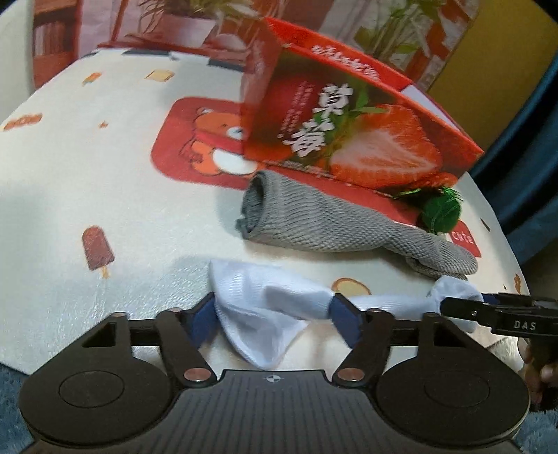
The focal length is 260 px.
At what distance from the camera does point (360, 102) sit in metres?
0.207

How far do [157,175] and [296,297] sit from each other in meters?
0.158

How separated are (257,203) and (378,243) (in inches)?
4.37

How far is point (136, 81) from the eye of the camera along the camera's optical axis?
0.294m

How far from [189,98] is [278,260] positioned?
255 mm

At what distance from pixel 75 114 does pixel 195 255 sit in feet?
0.802

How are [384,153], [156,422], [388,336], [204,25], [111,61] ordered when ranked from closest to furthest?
[156,422] → [388,336] → [384,153] → [111,61] → [204,25]

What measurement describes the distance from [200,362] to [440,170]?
1.122 feet

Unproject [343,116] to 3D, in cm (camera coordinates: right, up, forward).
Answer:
(6.6, 11.2, 22.0)

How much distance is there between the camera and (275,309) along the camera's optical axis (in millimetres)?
148

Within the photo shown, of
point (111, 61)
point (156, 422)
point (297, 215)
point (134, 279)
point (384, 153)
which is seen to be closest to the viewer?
point (156, 422)

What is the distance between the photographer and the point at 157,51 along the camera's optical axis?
0.401 metres

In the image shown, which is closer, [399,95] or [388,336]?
[388,336]

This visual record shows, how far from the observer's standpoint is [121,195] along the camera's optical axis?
18.3cm

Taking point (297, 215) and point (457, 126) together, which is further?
point (457, 126)

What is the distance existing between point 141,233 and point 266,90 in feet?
0.498

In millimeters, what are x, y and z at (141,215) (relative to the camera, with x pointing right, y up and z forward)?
(-99, 16, 180)

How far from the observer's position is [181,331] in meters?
0.083

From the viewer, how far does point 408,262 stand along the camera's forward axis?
0.772 ft

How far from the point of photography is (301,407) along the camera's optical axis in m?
0.049

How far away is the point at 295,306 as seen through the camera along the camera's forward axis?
0.478ft

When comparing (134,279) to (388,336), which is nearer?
(388,336)

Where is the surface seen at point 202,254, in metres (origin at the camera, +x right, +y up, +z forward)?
(-0.050, -0.013, 0.180)
